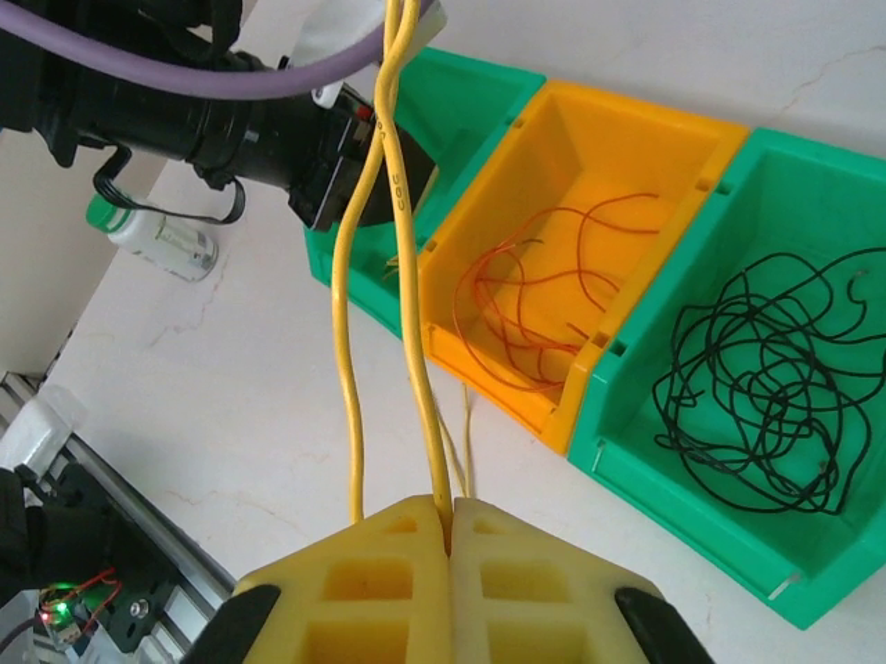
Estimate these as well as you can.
### Grasp planning: width of the white bottle? (in cm) A rough figure will do.
4 cm.

### How far from the white bottle near (x=161, y=238) is the yellow bin near (x=530, y=284)? (in cm) A rough figure will do.
34 cm.

### If you measured the yellow bin with a tape, what would you get along its longest side? (in cm) A rough figure will do.
18 cm.

